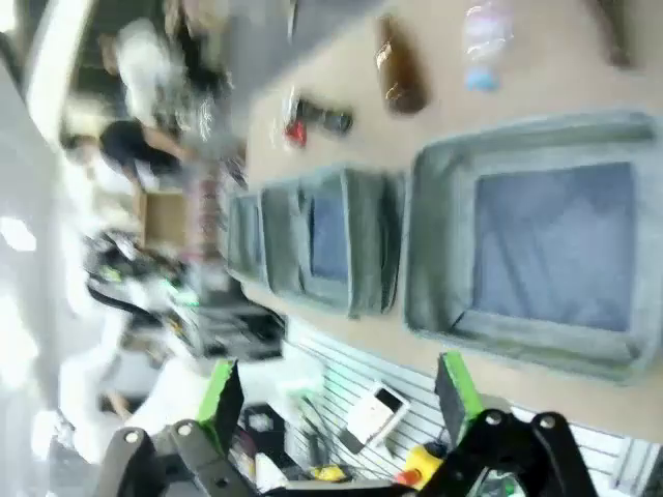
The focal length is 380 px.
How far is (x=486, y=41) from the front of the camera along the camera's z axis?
1.211 ft

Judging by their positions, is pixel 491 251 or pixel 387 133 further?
pixel 387 133

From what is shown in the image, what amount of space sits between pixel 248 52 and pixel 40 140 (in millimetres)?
2879

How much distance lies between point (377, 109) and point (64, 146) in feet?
17.595

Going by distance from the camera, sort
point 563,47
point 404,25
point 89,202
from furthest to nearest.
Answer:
point 89,202, point 404,25, point 563,47

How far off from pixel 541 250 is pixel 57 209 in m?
5.788

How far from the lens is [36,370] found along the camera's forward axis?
10.856 ft

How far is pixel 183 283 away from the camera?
2.537 metres

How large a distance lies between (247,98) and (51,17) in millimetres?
3263

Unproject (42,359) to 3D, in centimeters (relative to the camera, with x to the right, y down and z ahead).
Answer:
(-364.8, 132.7, 359.7)

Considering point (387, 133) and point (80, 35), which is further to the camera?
point (80, 35)

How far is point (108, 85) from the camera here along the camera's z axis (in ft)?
13.483

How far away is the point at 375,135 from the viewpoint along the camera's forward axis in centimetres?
61.0

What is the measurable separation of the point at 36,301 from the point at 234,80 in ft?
12.206

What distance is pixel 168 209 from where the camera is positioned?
254.8cm

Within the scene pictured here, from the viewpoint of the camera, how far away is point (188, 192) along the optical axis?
249.7cm

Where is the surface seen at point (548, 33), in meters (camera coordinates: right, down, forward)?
(0.256, -0.261, 0.332)

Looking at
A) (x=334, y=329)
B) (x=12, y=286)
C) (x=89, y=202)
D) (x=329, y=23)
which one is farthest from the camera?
(x=89, y=202)

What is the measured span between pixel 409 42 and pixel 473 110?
19.2 cm

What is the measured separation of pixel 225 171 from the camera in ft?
7.063

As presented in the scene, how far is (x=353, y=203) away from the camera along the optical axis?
503 mm

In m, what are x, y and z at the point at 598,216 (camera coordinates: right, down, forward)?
(0.262, -0.037, 0.300)

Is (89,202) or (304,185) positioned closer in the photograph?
(304,185)
